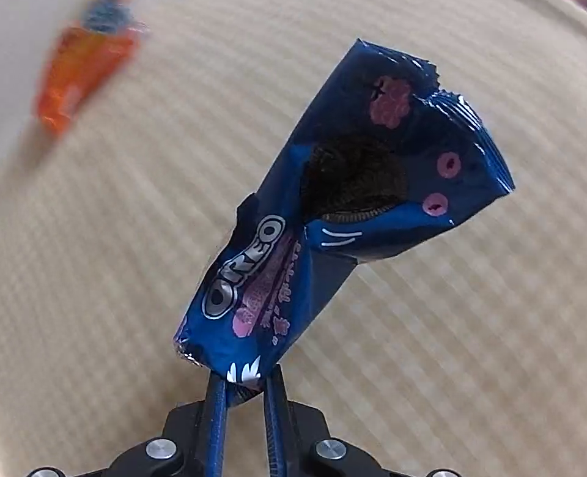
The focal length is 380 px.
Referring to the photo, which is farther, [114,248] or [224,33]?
[224,33]

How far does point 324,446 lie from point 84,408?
0.514 ft

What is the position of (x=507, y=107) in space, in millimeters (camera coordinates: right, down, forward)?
(106, -66, 155)

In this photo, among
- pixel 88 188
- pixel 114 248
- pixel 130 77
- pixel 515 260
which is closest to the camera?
pixel 515 260

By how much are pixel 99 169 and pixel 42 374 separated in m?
0.14

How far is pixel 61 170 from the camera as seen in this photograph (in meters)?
0.24

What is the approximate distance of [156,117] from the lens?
22.1 cm

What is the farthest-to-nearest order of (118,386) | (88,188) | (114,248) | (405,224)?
(88,188) → (114,248) → (118,386) → (405,224)

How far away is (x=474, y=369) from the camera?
0.12 m

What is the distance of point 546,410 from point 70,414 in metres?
0.23

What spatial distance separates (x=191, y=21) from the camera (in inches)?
9.92

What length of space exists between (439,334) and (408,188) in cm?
7.6

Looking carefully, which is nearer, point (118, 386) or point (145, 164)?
point (118, 386)

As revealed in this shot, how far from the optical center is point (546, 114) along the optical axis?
0.486 ft

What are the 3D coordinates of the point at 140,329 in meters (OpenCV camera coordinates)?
(-0.075, 0.044, 0.171)

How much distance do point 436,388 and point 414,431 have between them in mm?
18

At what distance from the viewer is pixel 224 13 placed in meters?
0.24

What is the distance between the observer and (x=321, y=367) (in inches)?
5.52

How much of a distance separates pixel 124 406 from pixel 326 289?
13.1cm

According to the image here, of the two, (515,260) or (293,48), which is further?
(293,48)

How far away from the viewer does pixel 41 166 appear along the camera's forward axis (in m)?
0.25

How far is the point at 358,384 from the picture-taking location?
0.13 meters

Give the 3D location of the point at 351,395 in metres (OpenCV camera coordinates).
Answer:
(0.023, 0.059, 0.133)
